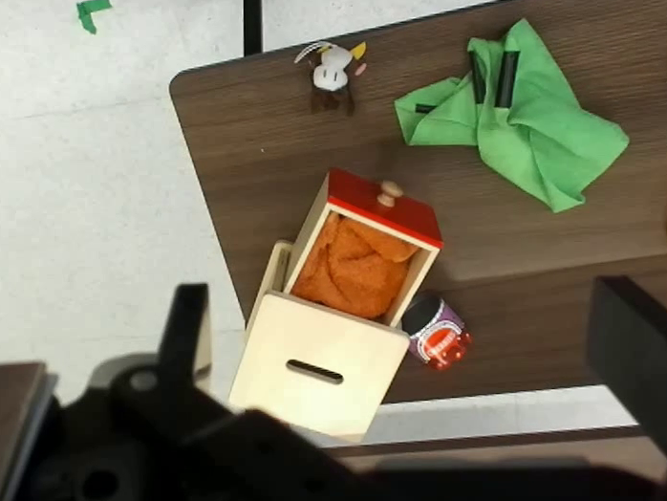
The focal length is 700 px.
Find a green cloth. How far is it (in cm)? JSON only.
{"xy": [548, 145], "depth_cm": 64.6}
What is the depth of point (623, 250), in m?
0.713
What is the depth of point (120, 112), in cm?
151.9
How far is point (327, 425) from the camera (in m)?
0.748
